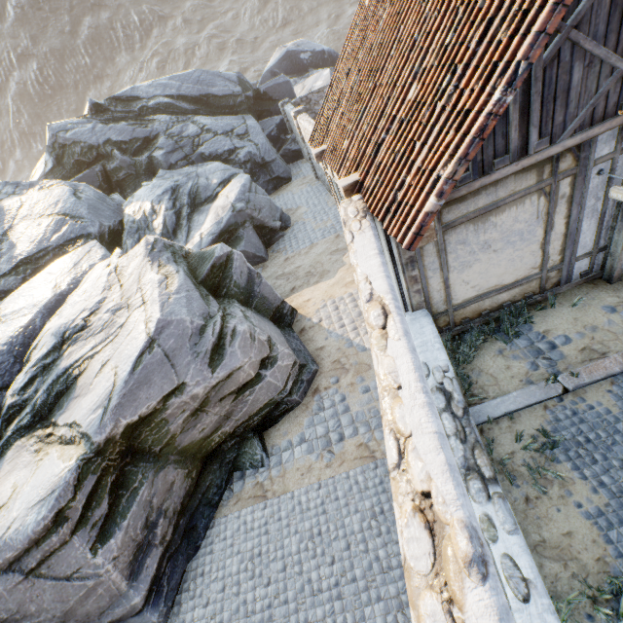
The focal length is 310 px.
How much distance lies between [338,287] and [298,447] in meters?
4.56

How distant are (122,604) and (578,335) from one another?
820 cm

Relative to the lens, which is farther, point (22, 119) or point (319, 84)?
point (22, 119)

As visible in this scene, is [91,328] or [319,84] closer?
[91,328]

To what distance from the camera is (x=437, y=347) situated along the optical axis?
5.07 meters

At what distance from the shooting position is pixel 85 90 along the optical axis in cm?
6303

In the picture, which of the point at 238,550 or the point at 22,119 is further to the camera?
the point at 22,119

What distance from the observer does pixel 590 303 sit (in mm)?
5668

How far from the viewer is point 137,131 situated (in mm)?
16891

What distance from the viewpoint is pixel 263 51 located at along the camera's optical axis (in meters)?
50.4

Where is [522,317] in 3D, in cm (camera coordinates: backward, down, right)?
(-592, 12, 400)

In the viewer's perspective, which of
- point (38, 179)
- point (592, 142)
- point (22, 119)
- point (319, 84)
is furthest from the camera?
point (22, 119)

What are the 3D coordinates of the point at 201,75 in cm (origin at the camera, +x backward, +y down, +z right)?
(-2028, -1537, -713)

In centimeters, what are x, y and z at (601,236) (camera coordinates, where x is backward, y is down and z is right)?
(-544, -132, 506)

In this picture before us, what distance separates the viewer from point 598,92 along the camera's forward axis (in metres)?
3.76

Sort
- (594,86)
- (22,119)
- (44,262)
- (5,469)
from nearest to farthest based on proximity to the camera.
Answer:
(594,86)
(5,469)
(44,262)
(22,119)

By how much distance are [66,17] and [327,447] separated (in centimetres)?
10035

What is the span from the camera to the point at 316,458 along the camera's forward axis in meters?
5.53

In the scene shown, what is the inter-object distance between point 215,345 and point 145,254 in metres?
2.92

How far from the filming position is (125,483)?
469cm

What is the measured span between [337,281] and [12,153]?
83.7m

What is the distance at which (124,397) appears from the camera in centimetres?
454

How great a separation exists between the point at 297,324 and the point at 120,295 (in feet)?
13.5
